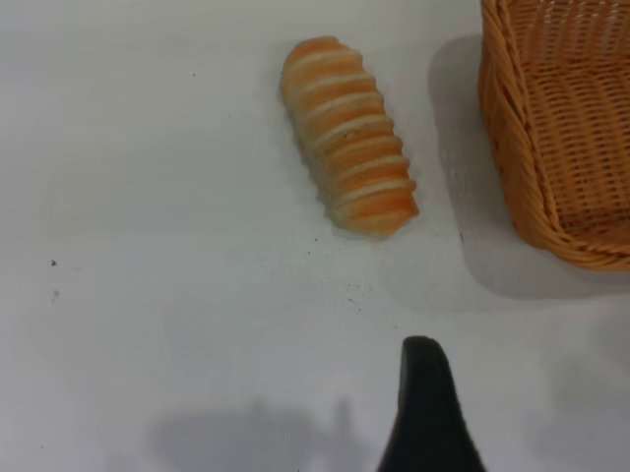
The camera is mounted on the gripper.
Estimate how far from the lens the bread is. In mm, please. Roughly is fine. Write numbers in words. three hundred eighty-eight millimetres
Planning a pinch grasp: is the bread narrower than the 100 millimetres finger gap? yes
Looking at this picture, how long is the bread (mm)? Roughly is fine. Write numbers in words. one hundred forty-seven millimetres
